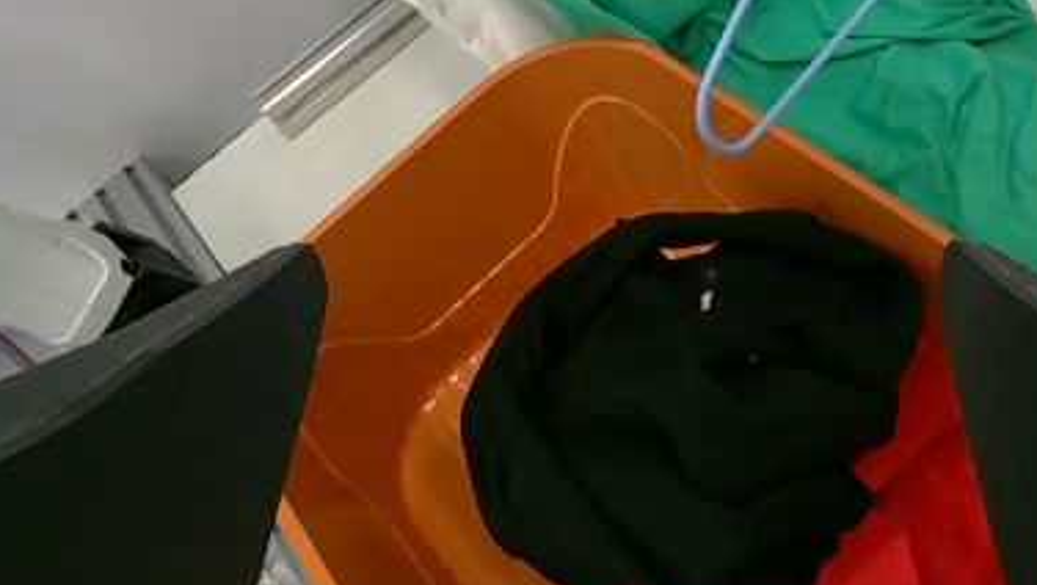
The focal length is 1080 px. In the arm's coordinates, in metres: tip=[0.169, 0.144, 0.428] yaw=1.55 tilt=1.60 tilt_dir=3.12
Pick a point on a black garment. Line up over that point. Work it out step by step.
Black garment: pixel (674, 409)
Going straight down, the gripper lands: below the picture
Gap right in the picture ~ -0.062 m
Gap up in the picture ~ 0.095 m
Picture right, in the arm's axes = (cos(yaw), sin(yaw)) = (cos(1.55), sin(1.55)) = (0.021, 1.000)
Picture up, in the arm's axes = (-sin(yaw), cos(yaw)) = (-1.000, 0.021)
Move = gap right * picture right + gap up * picture up = -0.062 * (0.021, 1.000) + 0.095 * (-1.000, 0.021) = (-0.096, -0.060) m
Target = tip + move = (0.169, 0.144) + (-0.096, -0.060) = (0.073, 0.084) m
Distance to move = sqrt((-0.096)**2 + (-0.060)**2) = 0.113 m
Lined up already (within 0.02 m)? 0.113 >= 0.02, so no
